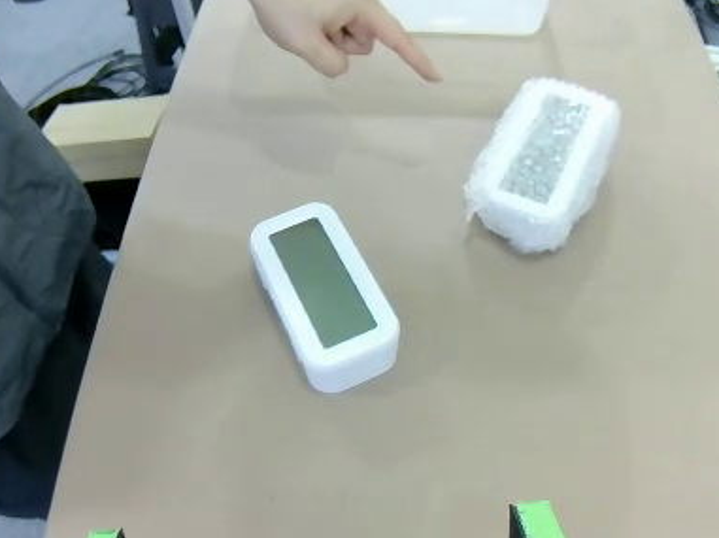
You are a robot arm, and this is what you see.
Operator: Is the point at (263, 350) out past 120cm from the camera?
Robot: no
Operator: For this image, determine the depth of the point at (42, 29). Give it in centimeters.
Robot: 239.6cm
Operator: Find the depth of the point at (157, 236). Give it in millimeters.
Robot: 574mm
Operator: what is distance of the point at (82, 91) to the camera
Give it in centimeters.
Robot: 207.3cm
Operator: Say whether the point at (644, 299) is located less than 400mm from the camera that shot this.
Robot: no
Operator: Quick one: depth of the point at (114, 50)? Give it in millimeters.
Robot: 2266mm
